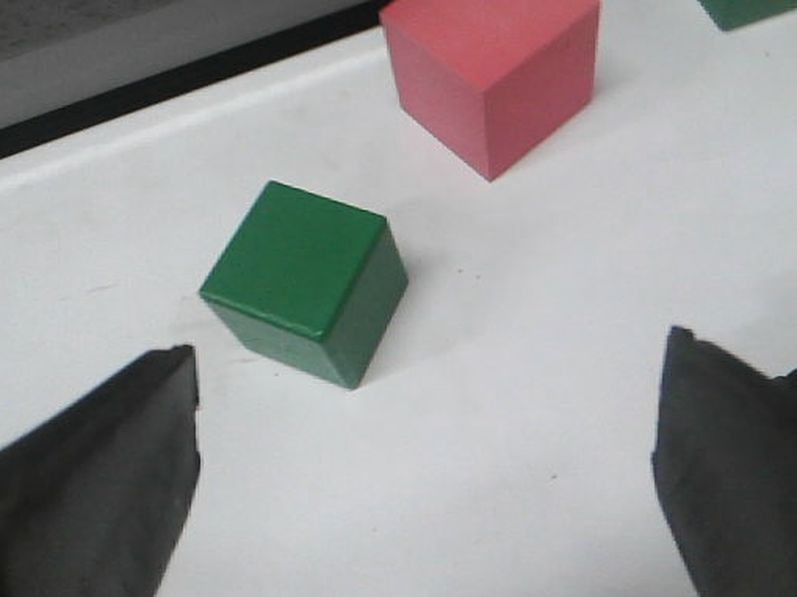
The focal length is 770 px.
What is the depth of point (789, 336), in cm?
26.9
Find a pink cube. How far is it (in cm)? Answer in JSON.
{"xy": [492, 38], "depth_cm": 28.3}
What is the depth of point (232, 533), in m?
0.264
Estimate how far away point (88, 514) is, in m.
0.080
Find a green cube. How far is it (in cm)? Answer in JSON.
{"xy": [307, 282], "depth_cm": 25.2}
